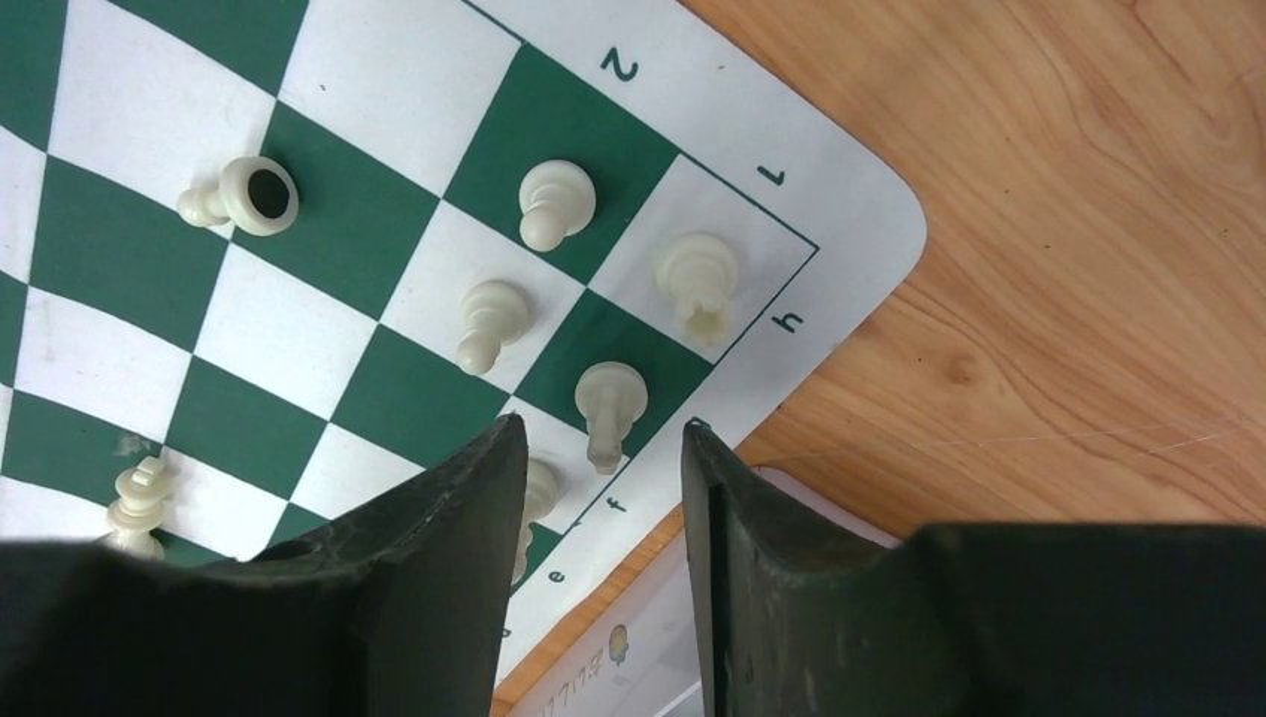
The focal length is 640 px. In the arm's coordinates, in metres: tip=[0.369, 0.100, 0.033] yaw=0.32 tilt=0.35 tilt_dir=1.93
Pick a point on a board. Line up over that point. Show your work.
Board: pixel (836, 224)
Going straight down, the gripper lands at: (602, 417)
Error right in the picture ≈ 0.052 m
Error up in the picture ≈ 0.045 m
Picture right, in the arm's axes = (cos(yaw), sin(yaw)) = (cos(0.32), sin(0.32)) = (0.949, 0.315)
Picture up, in the arm's axes = (-sin(yaw), cos(yaw)) = (-0.315, 0.949)
Move = error right · picture right + error up · picture up = 0.052 · (0.949, 0.315) + 0.045 · (-0.315, 0.949) = (0.035, 0.059) m
Goal = tip + move = (0.369, 0.100) + (0.035, 0.059) = (0.404, 0.159) m
Length of the move = √(0.035² + 0.059²) = 0.069 m
Lined up to begin with (within 0.02 m)? 0.069 ≥ 0.02, so no
